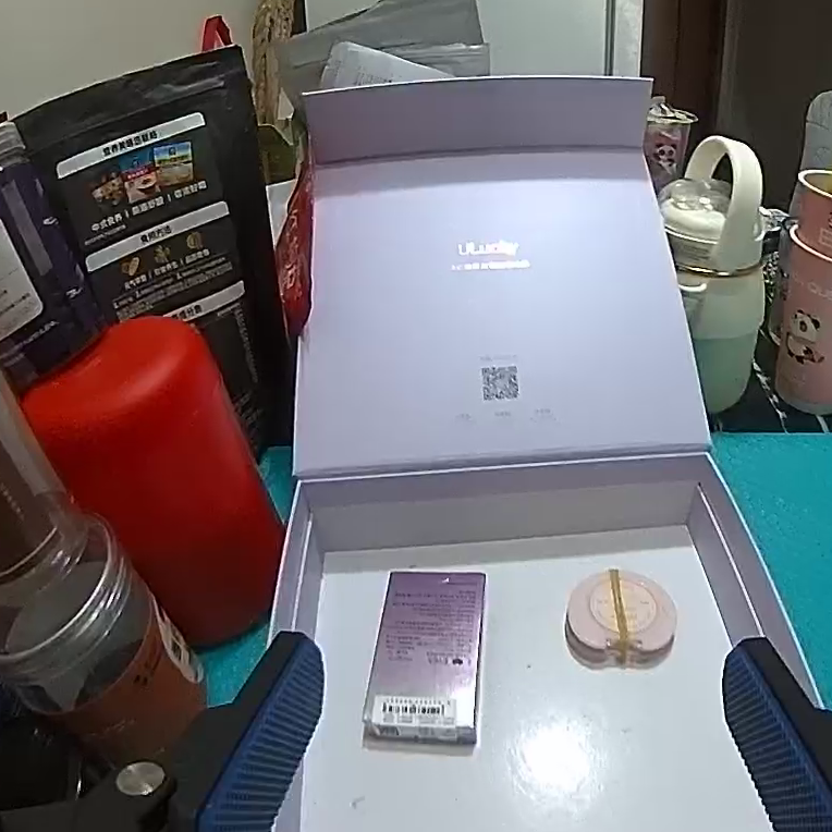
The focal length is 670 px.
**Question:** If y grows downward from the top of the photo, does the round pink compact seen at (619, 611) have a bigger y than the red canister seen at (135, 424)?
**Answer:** yes

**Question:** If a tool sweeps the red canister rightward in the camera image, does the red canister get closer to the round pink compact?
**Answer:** yes

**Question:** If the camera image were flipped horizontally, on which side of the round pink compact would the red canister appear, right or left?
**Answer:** right

